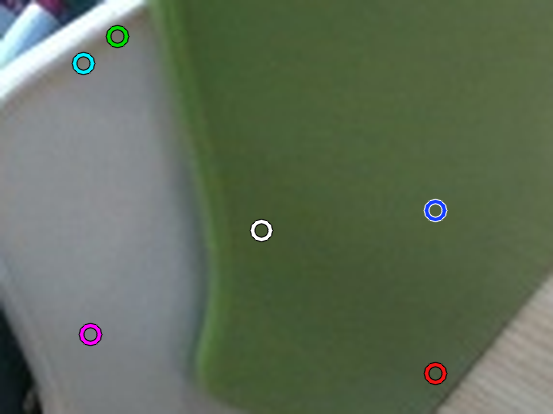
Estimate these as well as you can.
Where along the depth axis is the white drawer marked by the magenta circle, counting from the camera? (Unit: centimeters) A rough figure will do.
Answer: 9
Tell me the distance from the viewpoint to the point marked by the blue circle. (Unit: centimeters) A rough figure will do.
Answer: 14
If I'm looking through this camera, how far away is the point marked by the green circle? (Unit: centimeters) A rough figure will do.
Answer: 8
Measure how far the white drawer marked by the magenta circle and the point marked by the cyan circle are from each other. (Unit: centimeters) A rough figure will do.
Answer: 3
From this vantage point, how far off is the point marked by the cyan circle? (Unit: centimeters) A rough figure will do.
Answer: 7
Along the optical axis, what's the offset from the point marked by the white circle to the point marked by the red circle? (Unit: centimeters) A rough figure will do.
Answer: 6
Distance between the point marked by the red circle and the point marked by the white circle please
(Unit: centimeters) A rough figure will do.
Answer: 7
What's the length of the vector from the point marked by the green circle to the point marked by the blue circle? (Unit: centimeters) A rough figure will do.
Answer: 8
